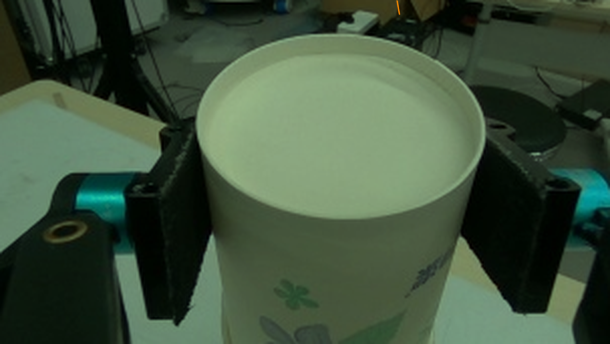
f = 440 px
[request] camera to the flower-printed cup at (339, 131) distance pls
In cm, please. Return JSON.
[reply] {"result_cm": 9.1}
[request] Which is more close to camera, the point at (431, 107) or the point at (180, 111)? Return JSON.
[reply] {"result": "point at (431, 107)"}
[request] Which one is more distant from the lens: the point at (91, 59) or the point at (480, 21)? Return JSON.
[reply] {"result": "point at (91, 59)"}
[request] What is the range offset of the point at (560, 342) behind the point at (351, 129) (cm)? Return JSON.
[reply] {"result_cm": 28.2}
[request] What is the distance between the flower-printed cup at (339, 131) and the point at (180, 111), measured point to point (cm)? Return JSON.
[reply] {"result_cm": 194.0}
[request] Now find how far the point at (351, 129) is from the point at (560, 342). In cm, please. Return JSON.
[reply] {"result_cm": 38.2}
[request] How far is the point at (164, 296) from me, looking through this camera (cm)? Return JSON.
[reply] {"result_cm": 8.1}
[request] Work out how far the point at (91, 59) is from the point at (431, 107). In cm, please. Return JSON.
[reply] {"result_cm": 227.4}
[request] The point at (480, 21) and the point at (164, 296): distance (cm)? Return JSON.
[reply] {"result_cm": 177.1}
